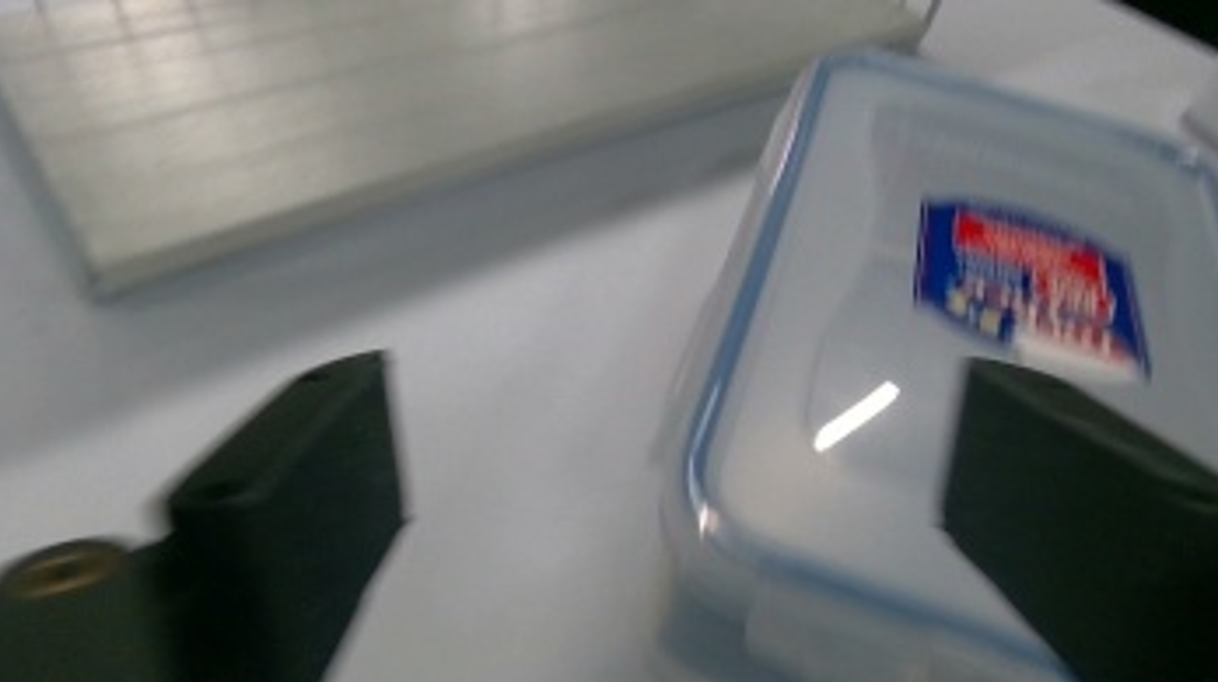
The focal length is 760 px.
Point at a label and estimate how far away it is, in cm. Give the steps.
Position in the image: (1023, 281)
Edges: (918, 255), (1140, 319)
Size in pixels = √((1140 − 918)² + (319 − 255)²) = 231 px
Real size ≈ 5.2 cm
Depth = focal length × real size ÷ size in pixels = 760 × 5.2 ÷ 231 = 17.1 cm
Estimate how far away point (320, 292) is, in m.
0.235
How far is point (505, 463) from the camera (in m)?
0.206
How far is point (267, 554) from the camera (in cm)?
7.0
